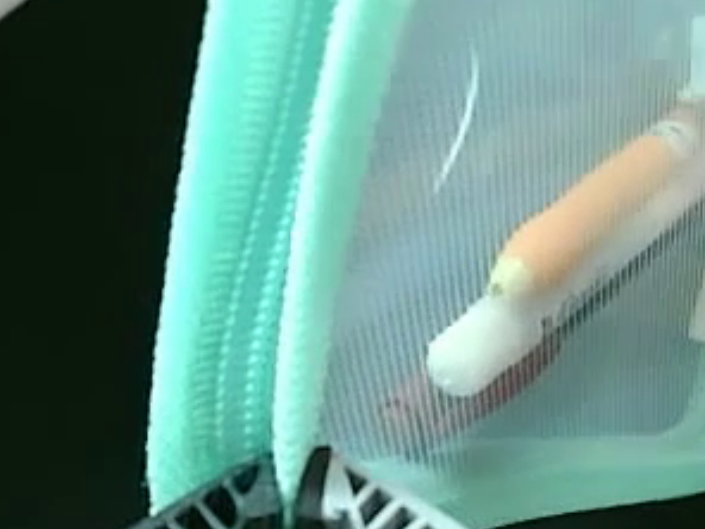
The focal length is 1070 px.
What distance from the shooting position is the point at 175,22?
0.440m

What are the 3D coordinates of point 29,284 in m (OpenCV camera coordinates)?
(-0.124, 0.008, 0.418)

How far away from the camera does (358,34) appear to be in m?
0.122

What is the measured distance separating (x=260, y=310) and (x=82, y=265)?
287 millimetres

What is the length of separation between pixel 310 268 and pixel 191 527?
33 millimetres

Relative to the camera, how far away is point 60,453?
14.95 inches

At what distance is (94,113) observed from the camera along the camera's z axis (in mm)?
439

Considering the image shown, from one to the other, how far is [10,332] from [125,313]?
50 mm

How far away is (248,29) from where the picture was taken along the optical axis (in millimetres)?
129

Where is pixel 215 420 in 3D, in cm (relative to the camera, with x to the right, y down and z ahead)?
(-1.8, 2.1, 14.3)

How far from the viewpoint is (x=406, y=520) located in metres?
0.119

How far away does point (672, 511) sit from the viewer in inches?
11.54

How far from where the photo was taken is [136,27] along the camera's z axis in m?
0.446

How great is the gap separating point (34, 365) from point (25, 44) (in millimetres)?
145

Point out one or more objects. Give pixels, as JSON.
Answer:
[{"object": "mint-green mesh pouch", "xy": [584, 232]}]
